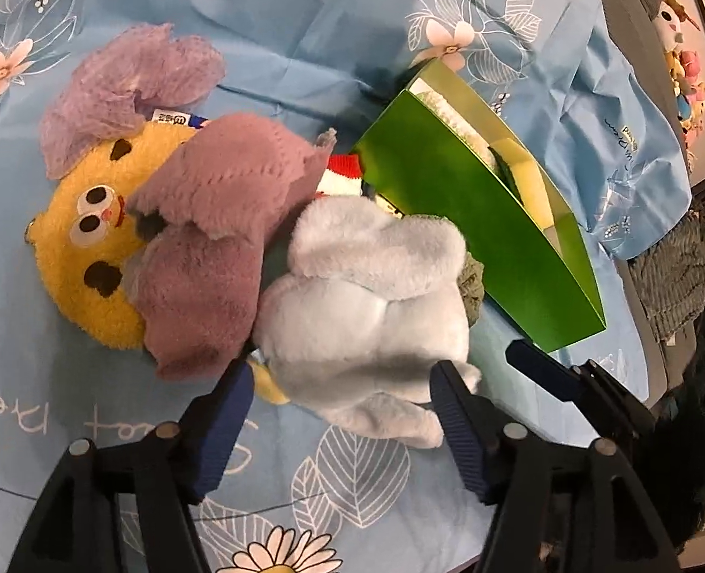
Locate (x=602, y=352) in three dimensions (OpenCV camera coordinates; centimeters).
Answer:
(41.1, 10.9, 41.6)

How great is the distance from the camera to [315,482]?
15.2 cm

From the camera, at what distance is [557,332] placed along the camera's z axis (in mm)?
261

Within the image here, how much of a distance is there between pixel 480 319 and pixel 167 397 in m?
0.238

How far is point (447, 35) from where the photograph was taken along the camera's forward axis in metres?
0.249

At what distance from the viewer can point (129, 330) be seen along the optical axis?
120mm

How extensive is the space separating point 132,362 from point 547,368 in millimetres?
225

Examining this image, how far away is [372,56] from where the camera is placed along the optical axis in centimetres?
28.0

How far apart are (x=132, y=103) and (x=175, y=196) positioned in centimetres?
9.9

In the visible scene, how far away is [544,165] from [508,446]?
0.558m

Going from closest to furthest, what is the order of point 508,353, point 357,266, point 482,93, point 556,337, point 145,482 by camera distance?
point 145,482 → point 357,266 → point 508,353 → point 556,337 → point 482,93

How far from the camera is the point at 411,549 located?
155 millimetres

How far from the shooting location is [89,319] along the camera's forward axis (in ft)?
0.361

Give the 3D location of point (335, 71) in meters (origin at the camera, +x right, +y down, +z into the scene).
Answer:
(-0.017, -0.235, 0.304)

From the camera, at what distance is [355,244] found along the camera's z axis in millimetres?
120

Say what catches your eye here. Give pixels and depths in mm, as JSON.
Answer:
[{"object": "crumpled lilac cloth", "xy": [126, 81], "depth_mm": 105}, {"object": "light blue flowered cloth", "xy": [290, 22], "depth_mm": 242}, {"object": "red-and-white striped sock", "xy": [341, 175], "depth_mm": 203}, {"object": "pale blue plush toy", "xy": [372, 300], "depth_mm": 122}, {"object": "yellow plush toy", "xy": [88, 252], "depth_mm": 116}, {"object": "mauve fleece cloth", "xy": [217, 231], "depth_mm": 83}]

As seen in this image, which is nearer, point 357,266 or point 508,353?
point 357,266

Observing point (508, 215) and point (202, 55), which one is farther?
point (508, 215)
